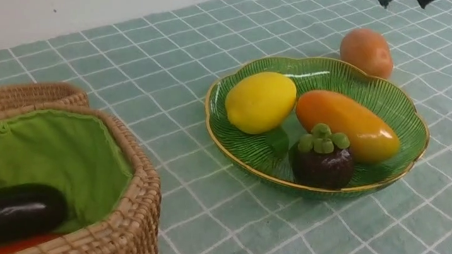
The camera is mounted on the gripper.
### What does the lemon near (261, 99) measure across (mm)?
The lemon near (261, 99): about 76 mm.

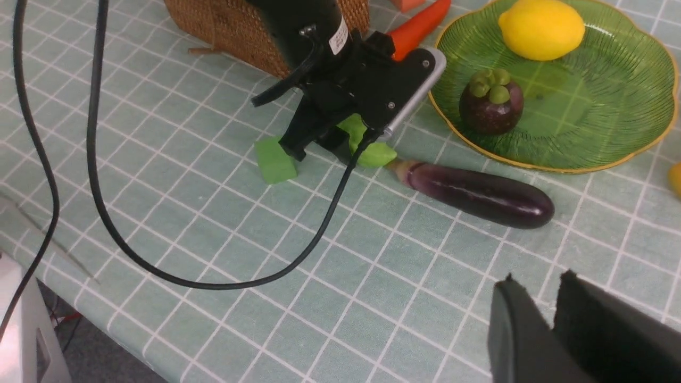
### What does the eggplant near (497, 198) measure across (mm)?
The eggplant near (497, 198): about 39 mm.

